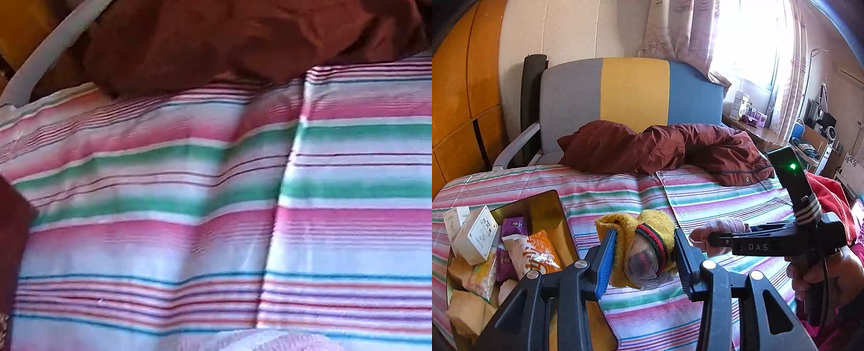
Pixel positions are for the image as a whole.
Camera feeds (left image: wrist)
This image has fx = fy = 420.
Say which is nearer to the lens: the surface at (x=245, y=142) or the surface at (x=155, y=347). Reply in plain English.
The surface at (x=245, y=142) and the surface at (x=155, y=347) differ in depth, and the closer of them is the surface at (x=155, y=347).
From where the camera sits, does the surface at (x=426, y=49) lie nearer than the surface at (x=249, y=232)? (yes/no)
no
The surface at (x=133, y=232) closer than 12 centimeters to the lens? (yes/no)
no
